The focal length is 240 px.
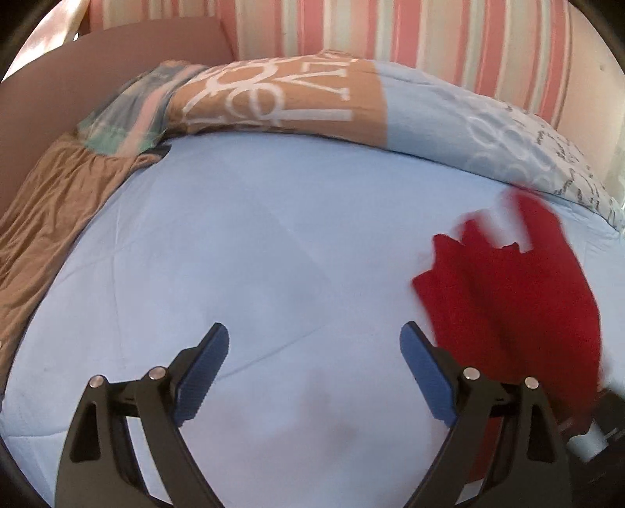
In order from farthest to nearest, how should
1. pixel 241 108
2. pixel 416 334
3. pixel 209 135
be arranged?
pixel 209 135, pixel 241 108, pixel 416 334

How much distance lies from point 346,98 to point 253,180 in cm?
26.1

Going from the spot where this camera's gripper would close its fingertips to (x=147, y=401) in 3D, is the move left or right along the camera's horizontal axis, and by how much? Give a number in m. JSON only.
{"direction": "left", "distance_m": 0.052}

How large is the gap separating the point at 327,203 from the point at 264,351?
0.224 meters

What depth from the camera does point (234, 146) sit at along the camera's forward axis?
484 mm

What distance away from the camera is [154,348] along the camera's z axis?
0.189 metres

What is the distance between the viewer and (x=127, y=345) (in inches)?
7.37

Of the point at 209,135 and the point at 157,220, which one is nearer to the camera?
the point at 157,220

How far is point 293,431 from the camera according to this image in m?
0.152

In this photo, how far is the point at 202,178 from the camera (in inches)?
15.50

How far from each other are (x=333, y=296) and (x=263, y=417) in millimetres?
135

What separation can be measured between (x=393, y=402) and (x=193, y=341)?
0.188m

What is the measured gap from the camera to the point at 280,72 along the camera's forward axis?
1.422 ft

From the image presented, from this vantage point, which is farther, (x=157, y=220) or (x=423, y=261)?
(x=157, y=220)

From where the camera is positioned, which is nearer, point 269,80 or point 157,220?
point 157,220

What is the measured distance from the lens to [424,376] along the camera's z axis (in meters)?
0.082

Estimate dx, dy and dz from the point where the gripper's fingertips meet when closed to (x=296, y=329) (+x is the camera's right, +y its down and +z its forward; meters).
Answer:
(-0.015, 0.032, 0.085)

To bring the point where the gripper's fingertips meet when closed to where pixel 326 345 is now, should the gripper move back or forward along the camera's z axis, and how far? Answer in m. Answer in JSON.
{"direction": "forward", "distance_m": 0.074}

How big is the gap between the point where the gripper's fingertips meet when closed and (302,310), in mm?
101

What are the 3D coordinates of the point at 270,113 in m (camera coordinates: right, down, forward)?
(-0.093, -0.318, 0.461)

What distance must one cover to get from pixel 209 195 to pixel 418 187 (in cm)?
35.2

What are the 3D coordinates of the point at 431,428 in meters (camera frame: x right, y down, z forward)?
(0.100, 0.144, 0.146)

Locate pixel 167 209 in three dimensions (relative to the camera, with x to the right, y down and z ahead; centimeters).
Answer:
(-23.6, -7.7, 33.7)

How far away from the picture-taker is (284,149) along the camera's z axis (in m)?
0.464

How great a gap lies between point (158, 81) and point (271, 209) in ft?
2.531

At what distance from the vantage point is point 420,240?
29.4cm

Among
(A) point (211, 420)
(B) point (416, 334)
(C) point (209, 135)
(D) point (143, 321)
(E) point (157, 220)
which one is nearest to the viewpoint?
(B) point (416, 334)
